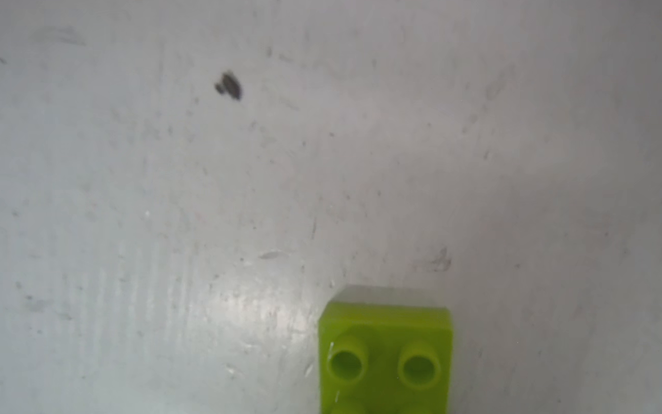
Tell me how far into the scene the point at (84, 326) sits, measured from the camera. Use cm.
It's 9.4 centimetres away.
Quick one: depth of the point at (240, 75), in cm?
It's 7.9 centimetres away.
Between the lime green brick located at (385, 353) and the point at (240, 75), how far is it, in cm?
Around 6.7 centimetres.
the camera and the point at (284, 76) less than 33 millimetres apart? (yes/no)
No
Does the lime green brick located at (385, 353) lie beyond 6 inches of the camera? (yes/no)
No
